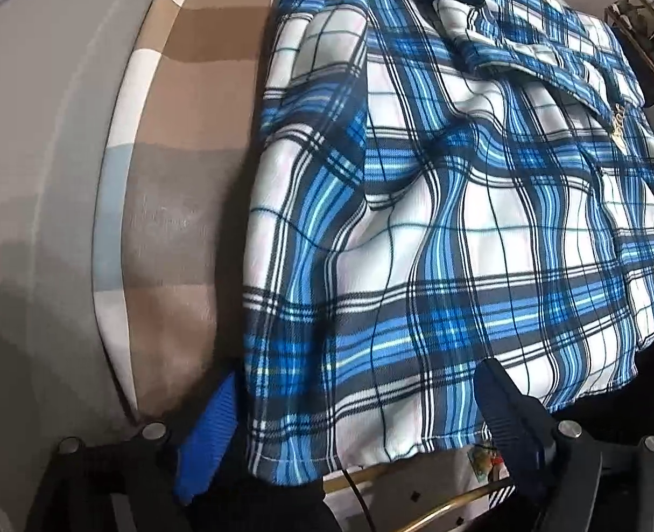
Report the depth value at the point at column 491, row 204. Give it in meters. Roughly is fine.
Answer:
Roughly 0.15 meters.
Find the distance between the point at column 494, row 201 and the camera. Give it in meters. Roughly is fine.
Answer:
Roughly 0.15 meters.
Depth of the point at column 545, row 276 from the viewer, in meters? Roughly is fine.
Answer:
Roughly 0.15 meters.
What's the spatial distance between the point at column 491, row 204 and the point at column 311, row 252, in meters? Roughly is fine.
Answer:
Roughly 0.10 meters.
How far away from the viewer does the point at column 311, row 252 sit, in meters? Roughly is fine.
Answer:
Roughly 0.11 meters.
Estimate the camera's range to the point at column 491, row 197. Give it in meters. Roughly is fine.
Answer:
Roughly 0.15 meters.
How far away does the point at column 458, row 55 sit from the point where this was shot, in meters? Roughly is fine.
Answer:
Roughly 0.15 meters.
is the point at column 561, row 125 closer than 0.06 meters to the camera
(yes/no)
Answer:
No.
